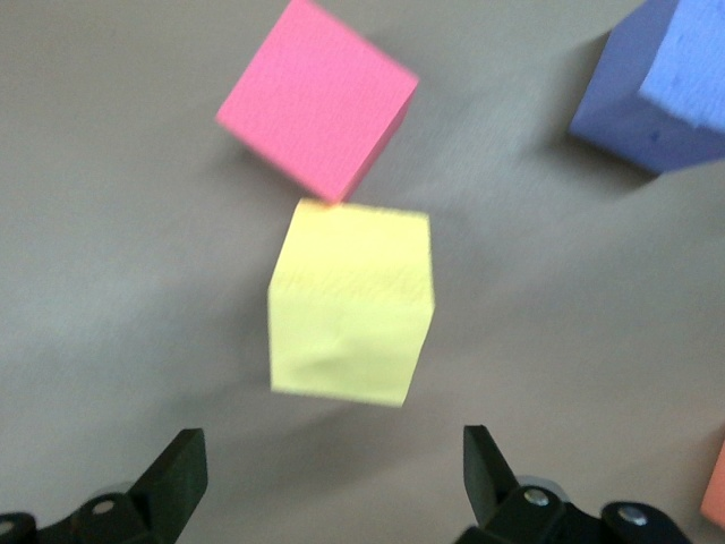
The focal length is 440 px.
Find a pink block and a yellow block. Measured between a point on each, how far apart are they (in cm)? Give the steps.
Pink block: pixel (318, 102), depth ~ 17.7 cm
Yellow block: pixel (351, 288), depth ~ 16.1 cm
Difference in the image plane ~ 7.6 cm
Depth difference = 17.7 - 16.1 = 1.6 cm
Straight-line distance = sqrt(difference in the image plane**2 + depth difference**2) = sqrt(7.6**2 + 1.6**2) = 7.8 cm
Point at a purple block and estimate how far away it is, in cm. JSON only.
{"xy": [653, 104], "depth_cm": 17.8}
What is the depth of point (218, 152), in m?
0.235
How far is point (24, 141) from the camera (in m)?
0.235
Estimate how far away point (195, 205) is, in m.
0.237
